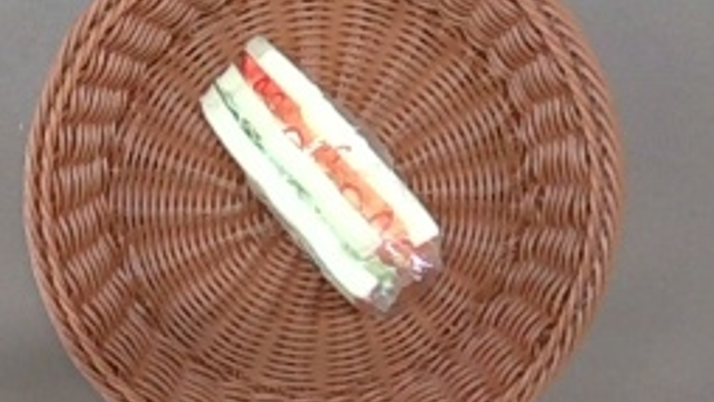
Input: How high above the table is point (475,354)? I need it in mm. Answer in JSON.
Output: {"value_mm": 23}
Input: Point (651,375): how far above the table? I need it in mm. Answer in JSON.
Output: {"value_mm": 0}
